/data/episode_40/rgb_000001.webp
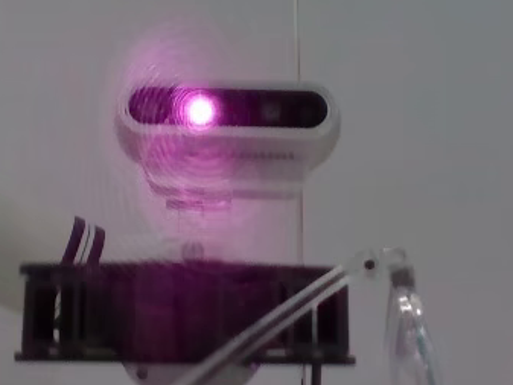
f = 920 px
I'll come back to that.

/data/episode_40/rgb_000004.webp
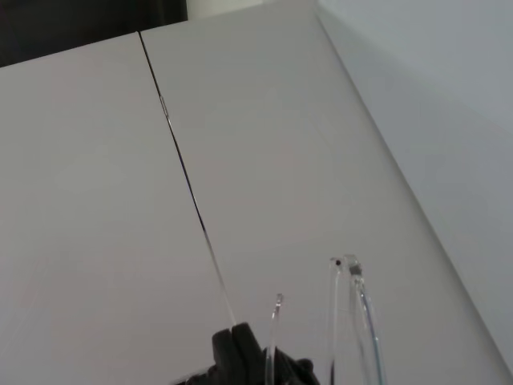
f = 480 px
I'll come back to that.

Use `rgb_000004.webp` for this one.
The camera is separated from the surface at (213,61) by 96.6 centimeters.
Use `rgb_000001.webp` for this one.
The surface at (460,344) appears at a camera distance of 80.5 centimeters.
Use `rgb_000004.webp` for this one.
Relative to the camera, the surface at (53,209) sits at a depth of 81.8 centimeters.
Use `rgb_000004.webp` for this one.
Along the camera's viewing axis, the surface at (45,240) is 79.7 centimeters out.
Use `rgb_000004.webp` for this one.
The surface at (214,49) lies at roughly 98.2 centimeters from the camera.
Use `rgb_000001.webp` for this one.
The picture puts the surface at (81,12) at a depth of 75.5 centimeters.
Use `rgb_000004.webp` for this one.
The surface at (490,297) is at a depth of 70.7 centimeters.
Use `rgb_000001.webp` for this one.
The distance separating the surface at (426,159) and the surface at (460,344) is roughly 16.2 centimeters.
